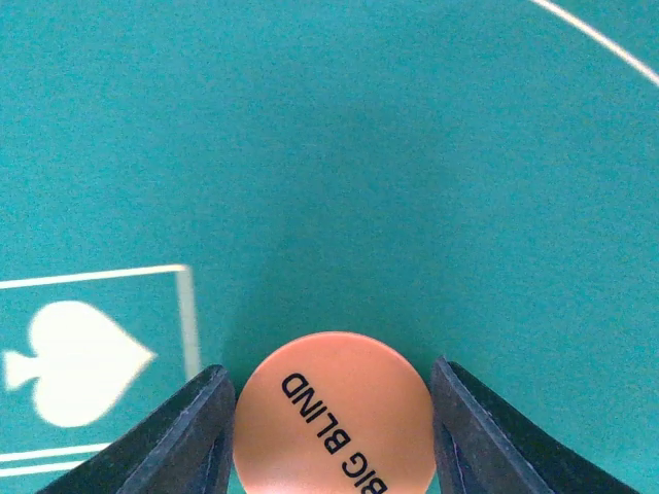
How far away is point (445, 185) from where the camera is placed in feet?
0.32

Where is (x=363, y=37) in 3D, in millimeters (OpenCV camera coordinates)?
(8, -53, 100)

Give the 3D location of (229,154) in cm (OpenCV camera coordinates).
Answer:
(-2.5, -2.3, 9.9)

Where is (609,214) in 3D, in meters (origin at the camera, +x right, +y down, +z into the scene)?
(0.069, -0.008, 0.099)

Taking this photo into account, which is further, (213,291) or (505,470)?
(213,291)

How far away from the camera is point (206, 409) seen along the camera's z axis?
0.251 ft

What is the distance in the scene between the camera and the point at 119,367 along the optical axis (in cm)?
9.6

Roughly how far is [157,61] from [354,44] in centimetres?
4.9

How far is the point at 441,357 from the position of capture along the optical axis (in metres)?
0.09

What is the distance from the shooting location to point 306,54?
0.327 ft

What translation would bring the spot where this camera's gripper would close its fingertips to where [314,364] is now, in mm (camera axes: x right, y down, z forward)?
(-4, -7, -6)

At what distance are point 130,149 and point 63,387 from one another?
0.06m

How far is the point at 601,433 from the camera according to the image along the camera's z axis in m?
0.10

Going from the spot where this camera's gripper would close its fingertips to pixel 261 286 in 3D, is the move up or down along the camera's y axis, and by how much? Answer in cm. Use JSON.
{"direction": "up", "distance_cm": 2.4}

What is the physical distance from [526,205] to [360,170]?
0.137 ft

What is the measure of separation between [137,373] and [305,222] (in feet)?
0.18

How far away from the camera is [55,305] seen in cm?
9.7

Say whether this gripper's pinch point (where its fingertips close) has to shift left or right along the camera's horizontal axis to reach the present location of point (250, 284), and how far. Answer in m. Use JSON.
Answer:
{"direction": "left", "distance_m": 0.020}

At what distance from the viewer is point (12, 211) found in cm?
9.8

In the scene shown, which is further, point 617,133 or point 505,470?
point 617,133

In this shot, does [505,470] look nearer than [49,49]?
Yes

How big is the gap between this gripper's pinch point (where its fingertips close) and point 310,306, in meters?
0.02

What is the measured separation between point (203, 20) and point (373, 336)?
0.09 metres

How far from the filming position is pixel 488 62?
0.10 meters
